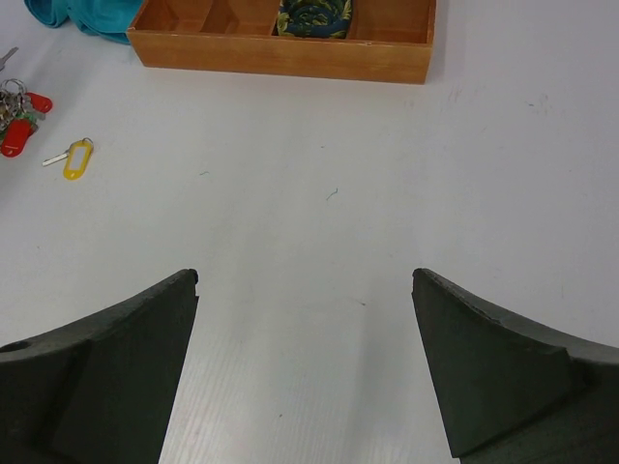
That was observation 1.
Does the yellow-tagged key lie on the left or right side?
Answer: left
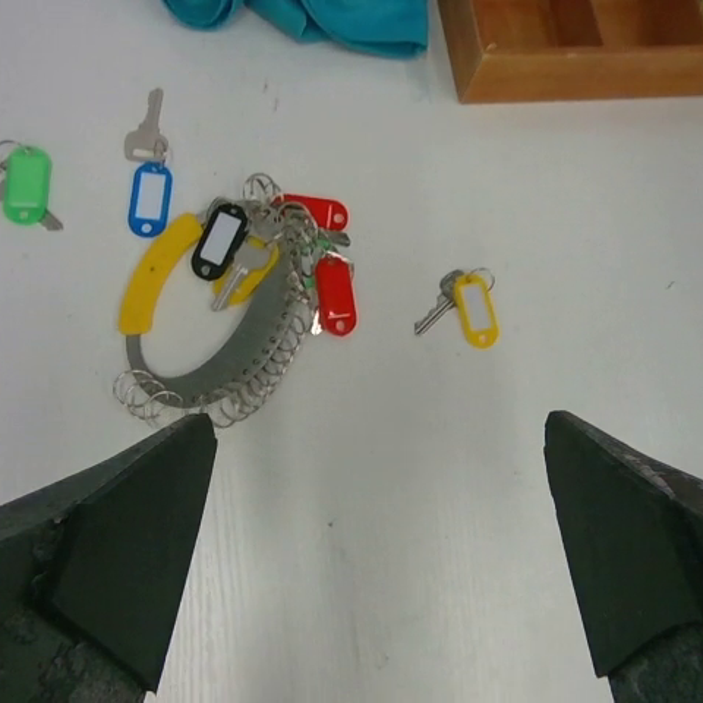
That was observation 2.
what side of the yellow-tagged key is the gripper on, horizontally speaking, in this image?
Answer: left
